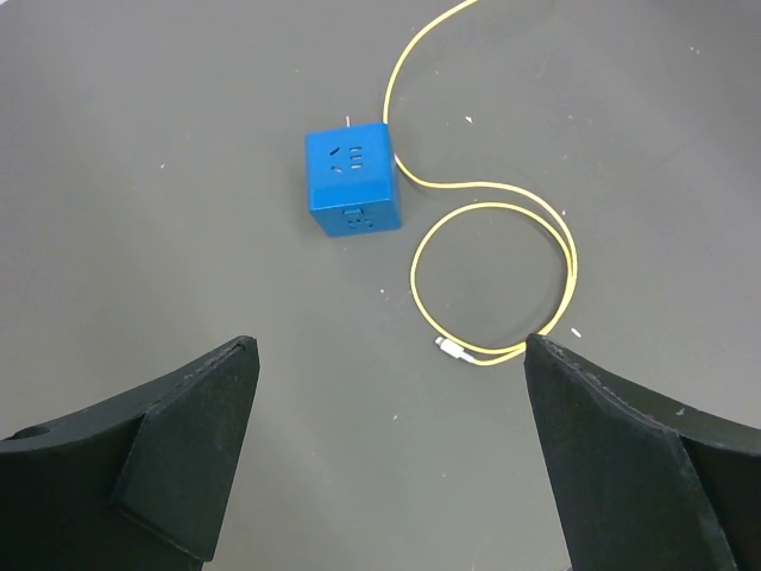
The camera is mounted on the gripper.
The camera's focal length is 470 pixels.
Robot self-check: advance 9.6 in in gripper direction; still short of the blue cube socket at (352, 189)?
no
How far sideways must you move the gripper to be aligned with the blue cube socket at (352, 189)? Round it. Reply in plain English.
Estimate: 1 in left.
